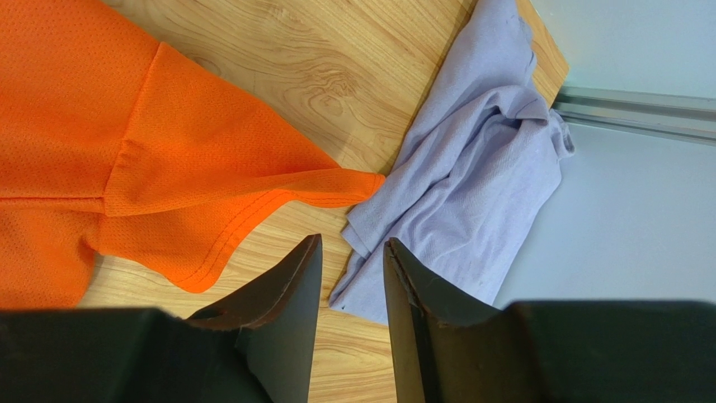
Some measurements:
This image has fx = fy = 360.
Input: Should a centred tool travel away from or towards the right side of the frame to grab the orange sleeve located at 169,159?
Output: away from
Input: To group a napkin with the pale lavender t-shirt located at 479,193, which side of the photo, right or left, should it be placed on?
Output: right
